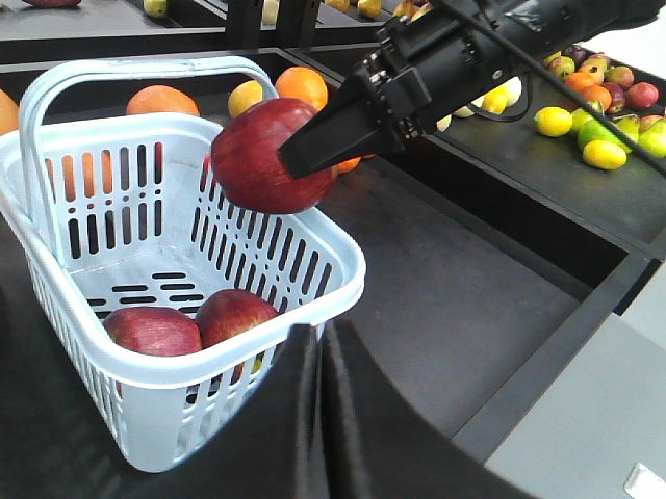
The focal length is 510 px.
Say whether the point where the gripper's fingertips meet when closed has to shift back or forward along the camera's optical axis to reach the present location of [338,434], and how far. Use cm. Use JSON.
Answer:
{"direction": "back", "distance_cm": 4.2}

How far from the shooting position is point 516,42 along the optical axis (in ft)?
0.966

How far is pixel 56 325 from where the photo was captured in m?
0.411

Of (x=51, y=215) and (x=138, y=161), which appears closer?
(x=51, y=215)

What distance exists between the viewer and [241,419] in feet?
0.251

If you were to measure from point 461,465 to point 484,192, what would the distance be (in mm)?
720

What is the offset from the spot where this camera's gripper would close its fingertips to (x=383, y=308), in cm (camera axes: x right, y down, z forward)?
(6.2, 6.0, 43.5)

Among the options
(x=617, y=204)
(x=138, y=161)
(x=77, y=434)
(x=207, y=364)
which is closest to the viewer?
(x=207, y=364)

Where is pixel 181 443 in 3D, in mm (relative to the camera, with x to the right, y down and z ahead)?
(-96, 146, 346)

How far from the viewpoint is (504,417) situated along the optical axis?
393mm

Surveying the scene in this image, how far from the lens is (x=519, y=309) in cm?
60.7

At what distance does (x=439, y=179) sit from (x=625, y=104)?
3.057ft

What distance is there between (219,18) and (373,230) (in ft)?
2.100

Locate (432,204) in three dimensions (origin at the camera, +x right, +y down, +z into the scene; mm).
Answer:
(159, -31, 767)

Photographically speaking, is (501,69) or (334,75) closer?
(501,69)

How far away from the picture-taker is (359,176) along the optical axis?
0.790 meters

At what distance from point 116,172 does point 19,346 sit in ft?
0.542

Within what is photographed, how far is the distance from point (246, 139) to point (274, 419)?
0.963ft

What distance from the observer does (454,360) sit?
0.517 m

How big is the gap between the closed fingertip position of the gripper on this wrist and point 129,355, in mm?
178

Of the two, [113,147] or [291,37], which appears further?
[291,37]

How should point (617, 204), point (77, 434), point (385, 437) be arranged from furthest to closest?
point (617, 204) → point (77, 434) → point (385, 437)

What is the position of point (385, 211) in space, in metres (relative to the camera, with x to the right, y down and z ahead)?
(0.084, -0.019, 0.723)

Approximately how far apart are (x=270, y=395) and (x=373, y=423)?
0.058 feet

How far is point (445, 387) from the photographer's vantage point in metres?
0.487

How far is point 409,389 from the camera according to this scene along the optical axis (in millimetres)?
476

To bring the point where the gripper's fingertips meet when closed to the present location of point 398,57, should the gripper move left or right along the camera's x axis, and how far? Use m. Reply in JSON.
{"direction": "right", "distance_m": 0.039}
